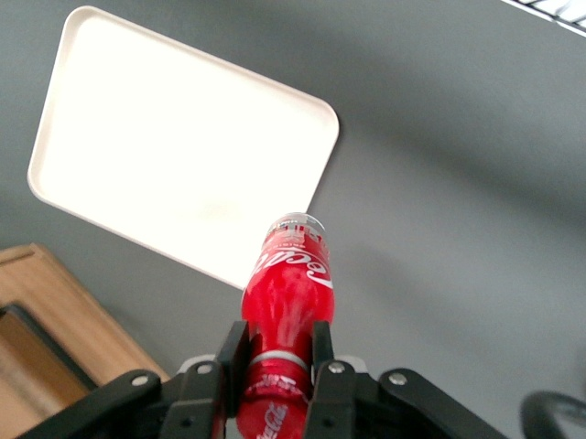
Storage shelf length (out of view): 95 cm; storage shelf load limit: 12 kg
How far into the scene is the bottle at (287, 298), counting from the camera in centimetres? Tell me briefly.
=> The distance between the lens and the bottle at (287, 298) is 15.0cm.
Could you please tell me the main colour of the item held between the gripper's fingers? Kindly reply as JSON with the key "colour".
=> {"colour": "red"}
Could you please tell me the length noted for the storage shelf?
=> The storage shelf is noted as 95 cm long.
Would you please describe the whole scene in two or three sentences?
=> A black gripper is holding a Coca-Cola container over a plain grey surface. A pale rectangular tray with rounded corners lies just beyond it. Part of a brown, wood-like object shows at the lower left, and a bit of a white grid is visible at the top right.
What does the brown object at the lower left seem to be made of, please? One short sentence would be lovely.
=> It seems to be made of wood.
